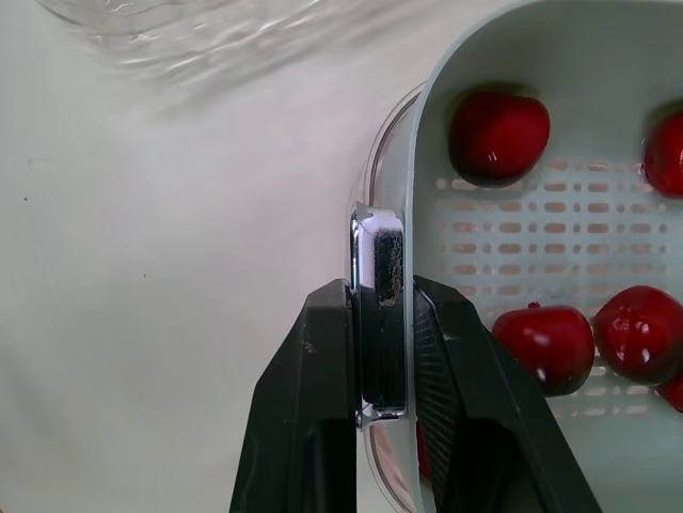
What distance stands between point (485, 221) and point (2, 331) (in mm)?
204

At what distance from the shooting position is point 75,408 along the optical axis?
182 millimetres

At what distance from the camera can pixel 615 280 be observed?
5.92 inches

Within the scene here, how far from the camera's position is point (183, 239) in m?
0.186

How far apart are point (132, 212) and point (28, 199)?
1.71 inches

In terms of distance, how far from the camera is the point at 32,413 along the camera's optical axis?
180 mm

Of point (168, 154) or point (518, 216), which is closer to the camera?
point (518, 216)

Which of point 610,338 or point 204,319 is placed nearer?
point 610,338

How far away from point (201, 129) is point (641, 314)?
0.607 feet

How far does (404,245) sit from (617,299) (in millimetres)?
103

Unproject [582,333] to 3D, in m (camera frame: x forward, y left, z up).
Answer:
(0.132, -0.076, -0.024)

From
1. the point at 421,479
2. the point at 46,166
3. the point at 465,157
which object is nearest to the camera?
the point at 421,479

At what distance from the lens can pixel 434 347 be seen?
7.0cm

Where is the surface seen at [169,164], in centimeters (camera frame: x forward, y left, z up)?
(18.5, 7.8, 4.2)

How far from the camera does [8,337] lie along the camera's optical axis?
0.178m

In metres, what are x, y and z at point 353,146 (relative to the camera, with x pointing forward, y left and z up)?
(0.193, -0.005, 0.051)

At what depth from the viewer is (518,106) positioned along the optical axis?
0.124 meters

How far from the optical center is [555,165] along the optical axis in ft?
0.480

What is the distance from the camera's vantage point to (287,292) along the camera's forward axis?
190 millimetres

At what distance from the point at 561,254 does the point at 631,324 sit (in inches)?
1.21

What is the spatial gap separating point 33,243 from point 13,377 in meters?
0.059

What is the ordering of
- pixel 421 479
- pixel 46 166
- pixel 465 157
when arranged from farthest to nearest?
pixel 46 166
pixel 465 157
pixel 421 479

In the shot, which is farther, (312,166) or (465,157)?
(312,166)
